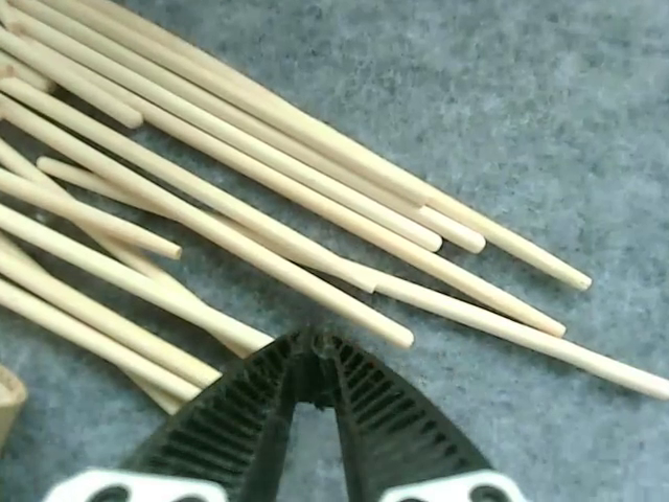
what is distance of the surface at <249, 236> to the camera
1: 134 mm 2: 204 mm 3: 312 mm 4: 87 mm
1

Find the distance between the surface at <539, 274> and the camera.
1: 72 mm 2: 272 mm 3: 140 mm 4: 37 mm
3

How far is the surface at <4, 226> from where the picture was taken?
1: 55 mm 2: 85 mm 3: 131 mm 4: 36 mm
3

How far is the surface at <531, 419> to the surface at <521, 73>?
1: 205 mm 2: 401 mm 3: 104 mm
3

The surface at <172, 271> — depth?
1: 139 mm 2: 68 mm 3: 578 mm 4: 283 mm
1

